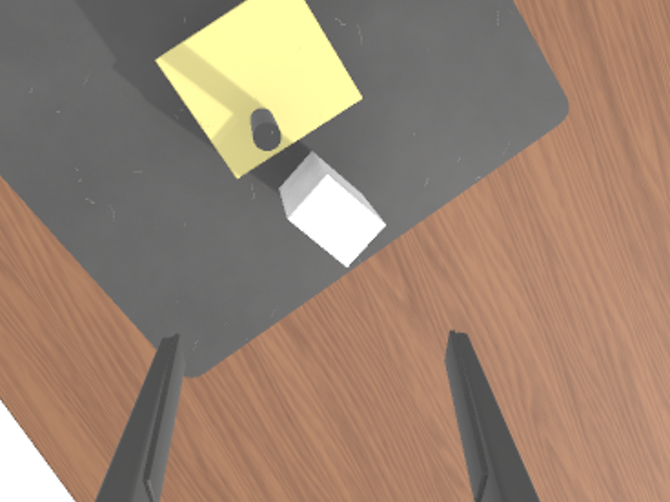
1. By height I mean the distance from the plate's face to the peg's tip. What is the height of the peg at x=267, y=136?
2 inches.
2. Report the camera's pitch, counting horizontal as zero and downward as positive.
69 deg.
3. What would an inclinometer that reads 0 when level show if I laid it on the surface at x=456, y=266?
0 deg.
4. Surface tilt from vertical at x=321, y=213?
90 deg.
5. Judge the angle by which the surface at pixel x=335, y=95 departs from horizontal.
0 deg.
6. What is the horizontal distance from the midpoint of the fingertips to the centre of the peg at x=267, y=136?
1 inch.
